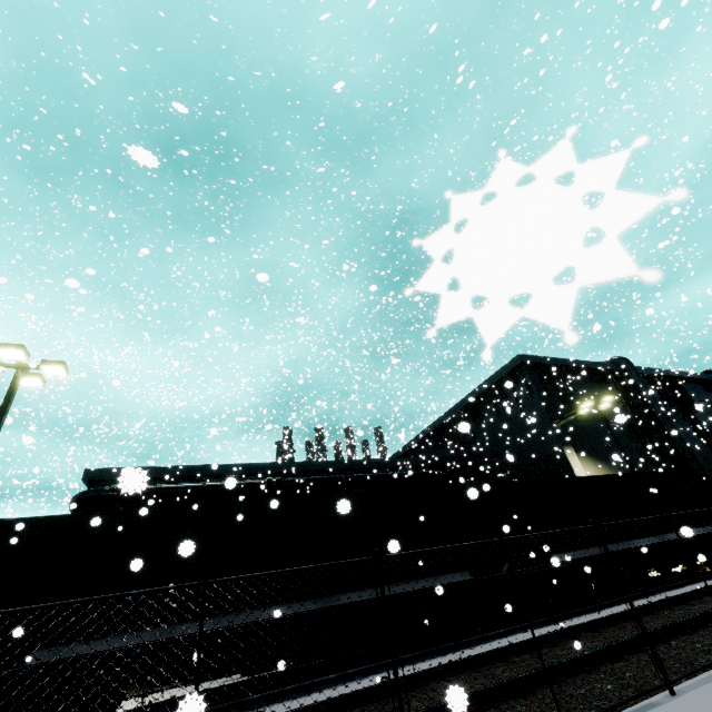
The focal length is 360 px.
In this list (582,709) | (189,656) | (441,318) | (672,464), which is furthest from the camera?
(672,464)

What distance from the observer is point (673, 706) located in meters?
4.61

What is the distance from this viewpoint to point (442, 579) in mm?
9930

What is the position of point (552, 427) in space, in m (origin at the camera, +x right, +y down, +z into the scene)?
(14.57, 5.33, 26.42)

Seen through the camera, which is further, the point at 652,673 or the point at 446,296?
the point at 652,673

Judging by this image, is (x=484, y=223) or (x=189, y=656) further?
(x=189, y=656)

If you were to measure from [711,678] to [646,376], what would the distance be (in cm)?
3856

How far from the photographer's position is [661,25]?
22.0 ft

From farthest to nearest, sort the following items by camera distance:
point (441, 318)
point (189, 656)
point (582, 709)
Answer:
point (189, 656) > point (582, 709) > point (441, 318)

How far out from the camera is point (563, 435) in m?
26.2

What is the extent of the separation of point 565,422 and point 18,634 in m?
31.4

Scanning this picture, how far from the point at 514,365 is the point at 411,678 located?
26125mm

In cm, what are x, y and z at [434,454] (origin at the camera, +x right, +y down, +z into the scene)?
(891, 1118, 4044)

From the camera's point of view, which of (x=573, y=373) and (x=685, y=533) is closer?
(x=685, y=533)

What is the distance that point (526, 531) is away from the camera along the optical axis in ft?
38.8

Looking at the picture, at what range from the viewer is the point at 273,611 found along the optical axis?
8.21 meters

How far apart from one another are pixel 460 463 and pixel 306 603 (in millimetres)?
27225

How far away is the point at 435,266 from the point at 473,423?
37.2 meters

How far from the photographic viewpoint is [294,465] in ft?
90.2

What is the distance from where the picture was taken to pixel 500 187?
21 cm

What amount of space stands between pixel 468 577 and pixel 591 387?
2821 cm

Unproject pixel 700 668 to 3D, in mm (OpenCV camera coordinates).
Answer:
(5134, 4653, 5309)

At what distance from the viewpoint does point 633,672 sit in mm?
5648
